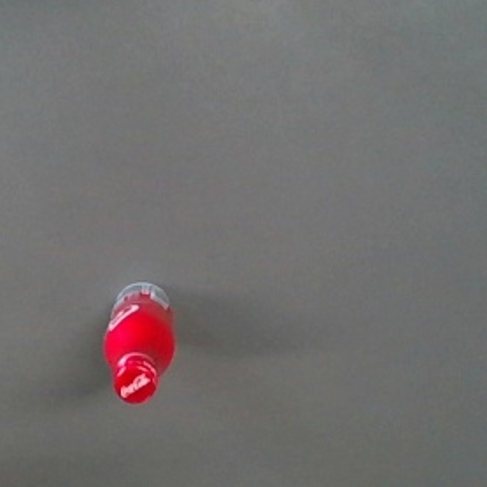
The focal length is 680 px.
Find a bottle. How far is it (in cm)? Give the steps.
Pixel: (141, 323)
Edge pixels: (104, 343), (174, 343)
Apparent size = 174 - 104 = 70 px
Physical size ≈ 5.0 cm
Distance from the camera = focal length × physical size / apparent size = 680 × 5.0 / 70 = 48.6 cm
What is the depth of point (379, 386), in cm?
60.2
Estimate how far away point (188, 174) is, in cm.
55.9
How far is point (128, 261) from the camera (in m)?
0.573
